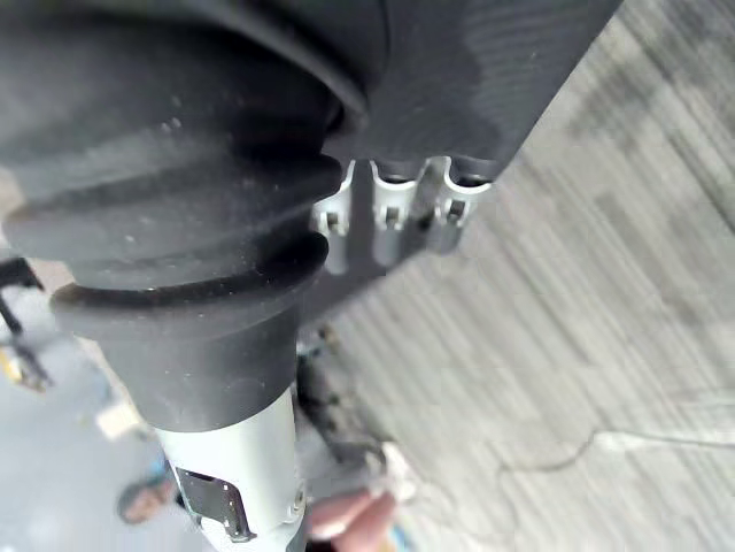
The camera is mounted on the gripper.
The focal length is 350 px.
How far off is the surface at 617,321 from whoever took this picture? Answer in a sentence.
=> The distance from the camera to the surface at 617,321 is 0.688 meters.
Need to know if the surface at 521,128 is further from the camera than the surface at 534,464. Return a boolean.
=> false
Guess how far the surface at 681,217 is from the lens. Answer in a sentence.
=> The camera sees the surface at 681,217 at a depth of 0.536 meters.
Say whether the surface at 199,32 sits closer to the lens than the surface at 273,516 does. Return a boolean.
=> true
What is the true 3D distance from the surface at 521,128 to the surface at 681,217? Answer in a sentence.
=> A string stretched from the surface at 521,128 to the surface at 681,217 would measure 0.661 meters.
